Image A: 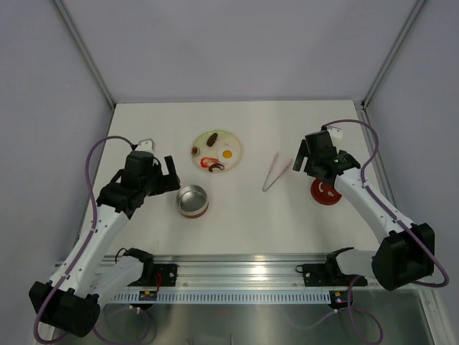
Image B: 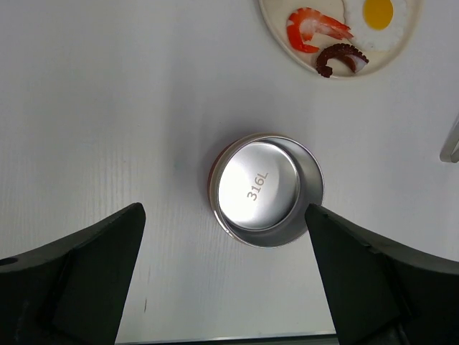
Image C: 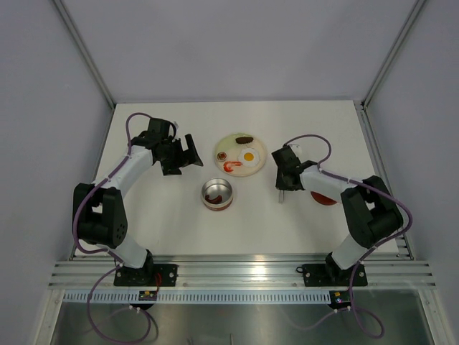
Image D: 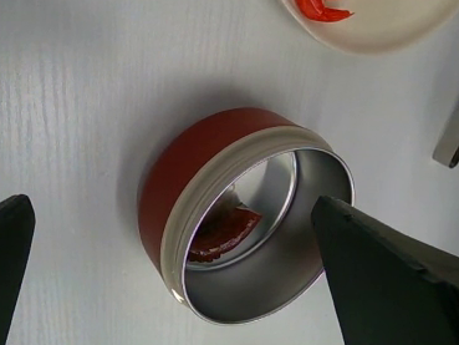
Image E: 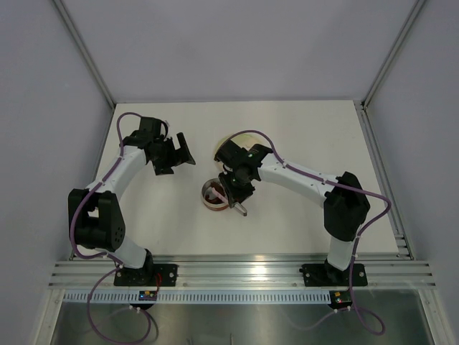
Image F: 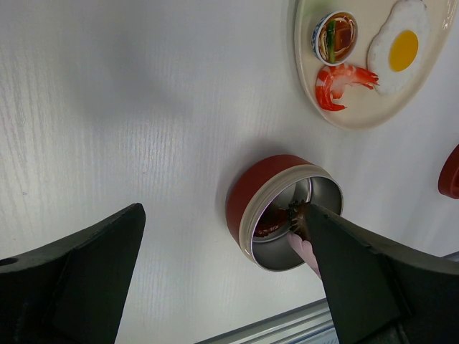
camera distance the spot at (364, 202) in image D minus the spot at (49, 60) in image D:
18.1 centimeters
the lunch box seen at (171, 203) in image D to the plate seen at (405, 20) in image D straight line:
19.1 centimeters
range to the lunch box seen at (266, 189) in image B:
32.1 centimeters
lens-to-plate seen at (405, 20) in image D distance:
30.7 centimeters
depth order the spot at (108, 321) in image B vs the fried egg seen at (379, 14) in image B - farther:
the fried egg seen at (379, 14) in image B
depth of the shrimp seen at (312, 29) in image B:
30.5 centimeters
